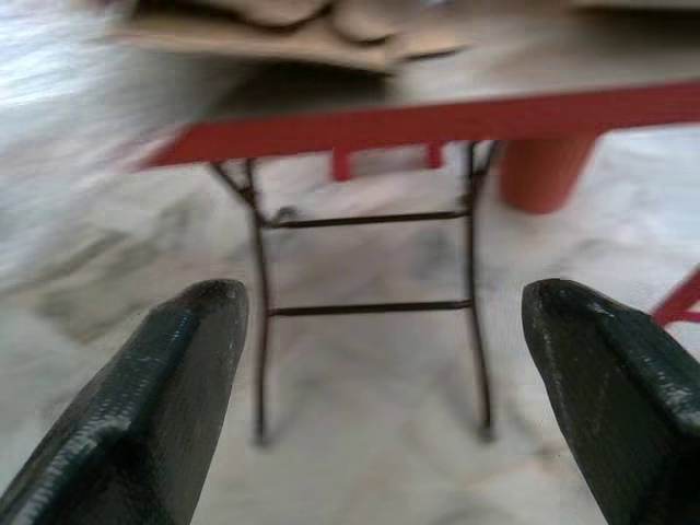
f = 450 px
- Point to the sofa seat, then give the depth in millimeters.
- This photo doesn't show any sofa seat.
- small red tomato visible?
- no
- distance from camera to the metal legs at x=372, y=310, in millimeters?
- 798 mm, roughly.
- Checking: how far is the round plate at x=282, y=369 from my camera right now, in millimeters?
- I'd need a view that shows the round plate, and this one doesn't.
